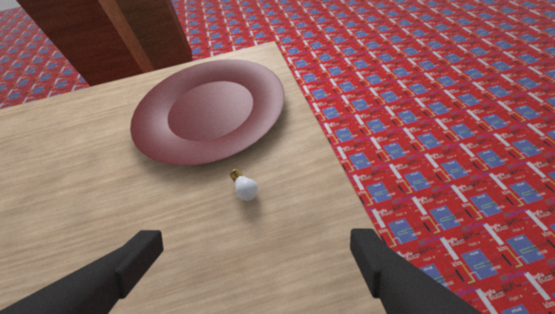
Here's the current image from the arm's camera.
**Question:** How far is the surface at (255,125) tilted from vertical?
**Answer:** about 79°

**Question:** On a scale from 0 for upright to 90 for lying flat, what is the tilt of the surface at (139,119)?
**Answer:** about 79°

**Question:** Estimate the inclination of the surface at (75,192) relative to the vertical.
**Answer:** about 90°

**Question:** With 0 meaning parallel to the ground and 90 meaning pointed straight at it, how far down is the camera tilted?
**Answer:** about 52°

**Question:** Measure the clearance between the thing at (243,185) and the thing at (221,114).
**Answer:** about 1.0in

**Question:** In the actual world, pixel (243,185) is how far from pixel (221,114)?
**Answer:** about 6.1in

